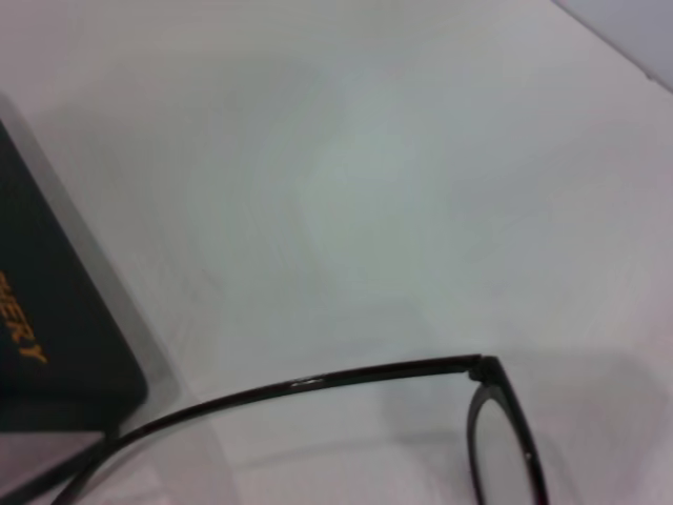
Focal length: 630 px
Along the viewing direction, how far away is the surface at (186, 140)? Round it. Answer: about 27 centimeters
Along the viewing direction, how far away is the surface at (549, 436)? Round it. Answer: about 22 centimeters
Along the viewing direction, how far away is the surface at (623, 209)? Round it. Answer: about 27 centimeters
